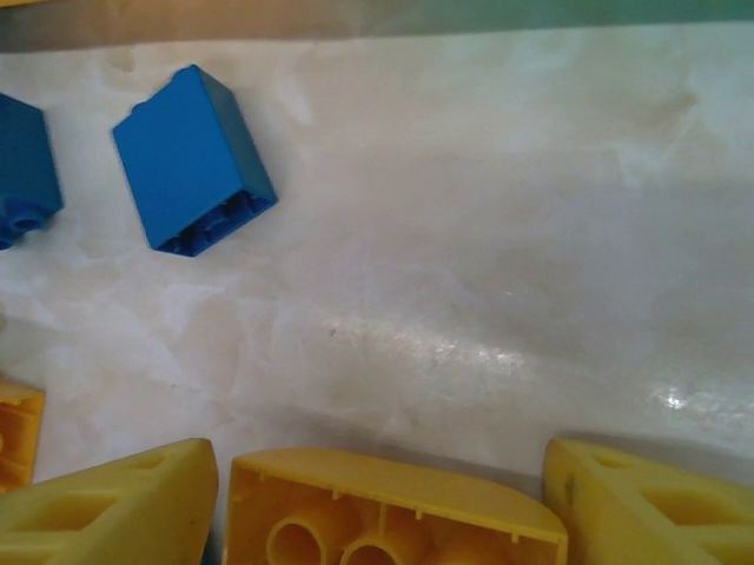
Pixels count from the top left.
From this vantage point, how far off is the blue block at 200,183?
0.113 metres
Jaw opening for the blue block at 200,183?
0.034 metres
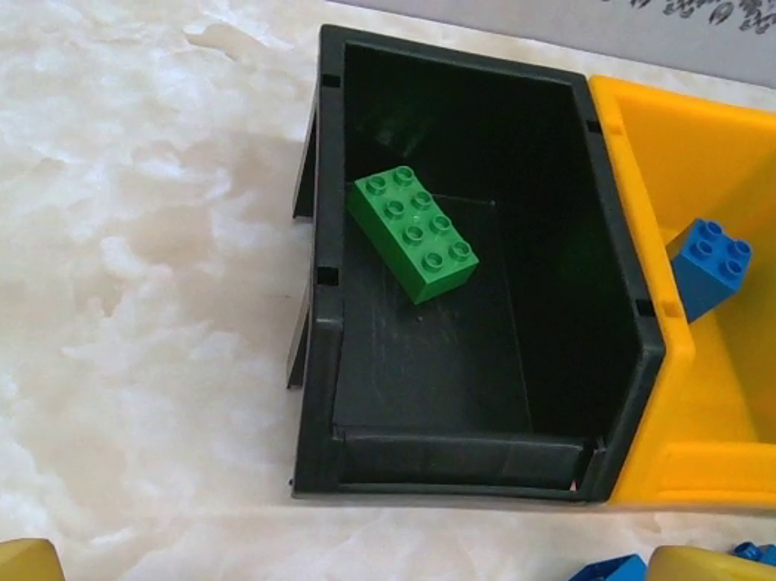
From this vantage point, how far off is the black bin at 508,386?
0.267 metres
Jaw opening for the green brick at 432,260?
0.034 metres
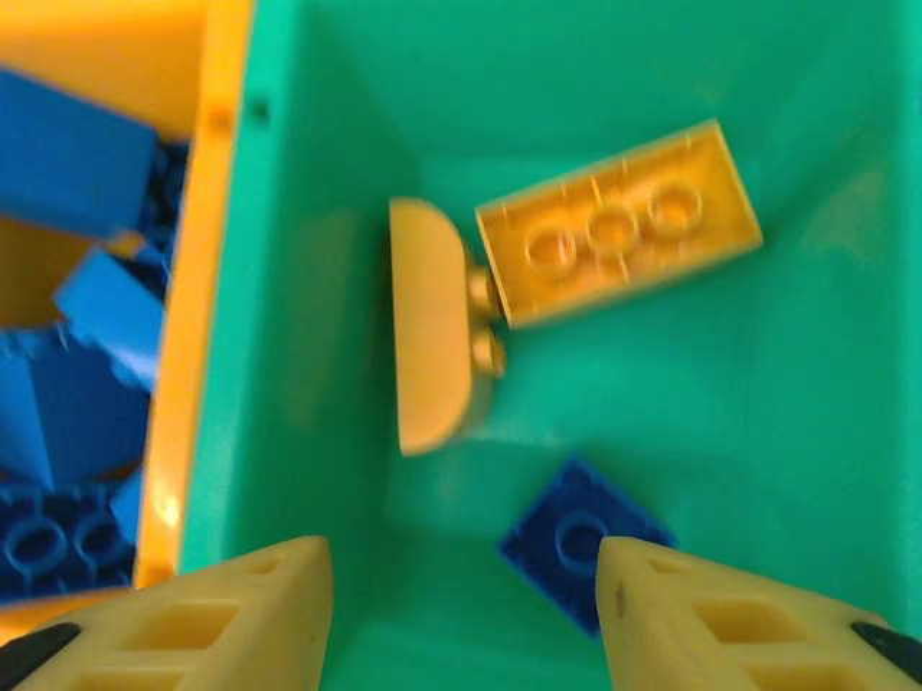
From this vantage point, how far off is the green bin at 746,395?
0.149 metres
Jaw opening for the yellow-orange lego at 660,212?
0.032 metres
